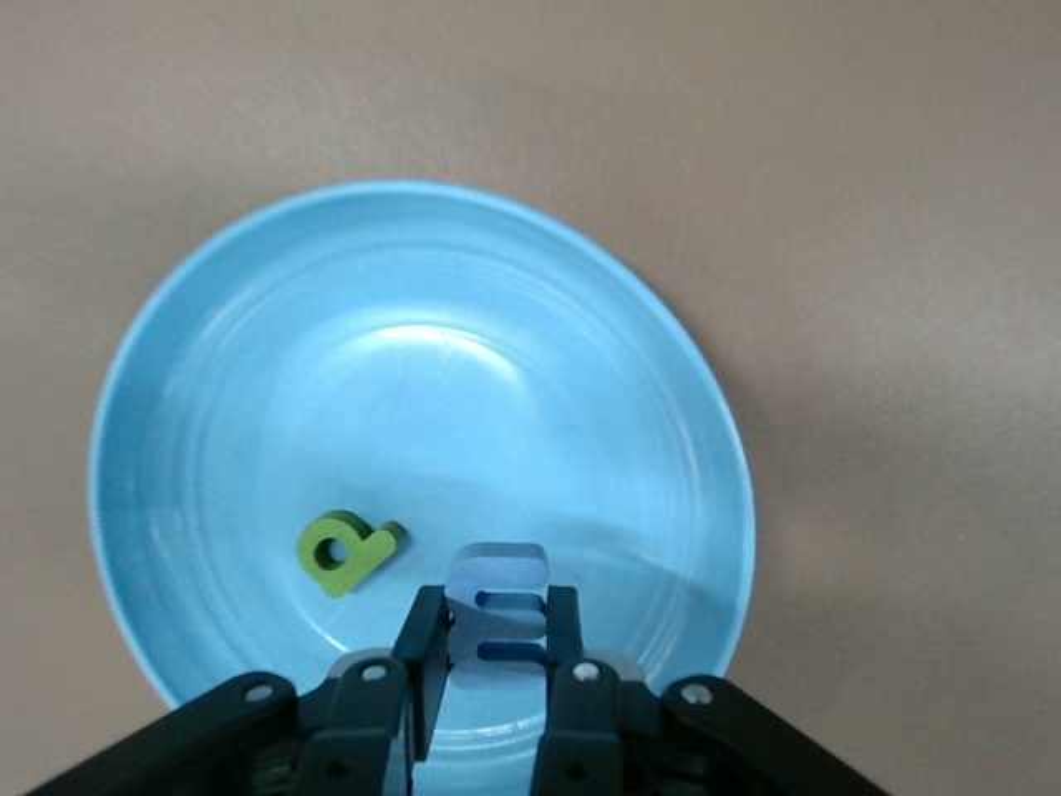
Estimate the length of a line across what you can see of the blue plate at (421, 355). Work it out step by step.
Physical size ≈ 18.8 cm
Edge pixels: (91, 449), (734, 427)
Size in pixels = √((734 − 91)² + (449 − 427)²) = 643 px
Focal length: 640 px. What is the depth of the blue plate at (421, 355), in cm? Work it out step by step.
Distance = focal length × physical size / size in pixels = 640 × 18.8 / 643 = 18.7 cm
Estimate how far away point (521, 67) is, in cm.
18.8
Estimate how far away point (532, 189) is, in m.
0.193
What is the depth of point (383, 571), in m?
0.212
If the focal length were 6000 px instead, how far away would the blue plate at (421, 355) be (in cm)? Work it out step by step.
Distance = focal length × physical size / size in pixels = 6000 × 18.8 / 643 = 175.4 cm
